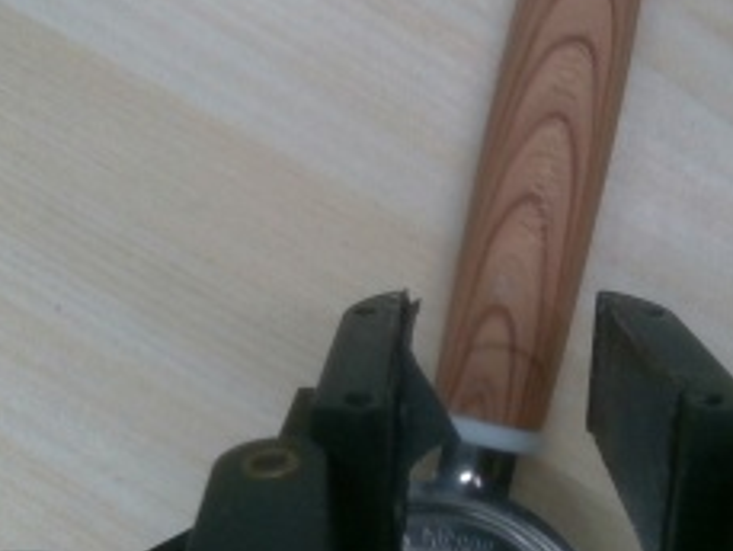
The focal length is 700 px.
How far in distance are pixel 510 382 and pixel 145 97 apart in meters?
0.096

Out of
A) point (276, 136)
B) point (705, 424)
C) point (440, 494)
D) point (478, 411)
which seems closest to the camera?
point (705, 424)

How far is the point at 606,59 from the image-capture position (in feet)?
0.415

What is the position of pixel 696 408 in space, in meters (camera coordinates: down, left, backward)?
(0.014, -0.034, -0.068)

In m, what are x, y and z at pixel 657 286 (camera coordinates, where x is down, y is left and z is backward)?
(0.002, -0.060, -0.137)

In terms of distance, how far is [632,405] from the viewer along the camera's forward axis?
8.2 cm

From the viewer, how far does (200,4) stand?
0.495 feet

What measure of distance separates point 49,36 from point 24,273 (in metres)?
0.051

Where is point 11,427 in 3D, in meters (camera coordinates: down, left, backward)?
(0.034, 0.078, -0.160)

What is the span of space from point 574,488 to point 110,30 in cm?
13.7

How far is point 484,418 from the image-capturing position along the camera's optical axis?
122 mm

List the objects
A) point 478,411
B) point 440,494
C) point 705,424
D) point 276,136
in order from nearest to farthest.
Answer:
point 705,424
point 440,494
point 478,411
point 276,136

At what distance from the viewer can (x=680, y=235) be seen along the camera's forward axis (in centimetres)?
13.5

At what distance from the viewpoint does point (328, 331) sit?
5.83 inches

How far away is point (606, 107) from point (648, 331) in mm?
59

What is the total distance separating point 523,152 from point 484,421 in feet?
0.164

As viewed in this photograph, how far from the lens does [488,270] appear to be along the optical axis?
0.426 feet

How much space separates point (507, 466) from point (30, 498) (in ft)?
0.355

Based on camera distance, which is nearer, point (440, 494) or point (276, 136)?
point (440, 494)

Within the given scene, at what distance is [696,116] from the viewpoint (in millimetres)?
134

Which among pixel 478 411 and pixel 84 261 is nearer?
pixel 478 411

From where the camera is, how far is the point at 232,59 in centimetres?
15.0
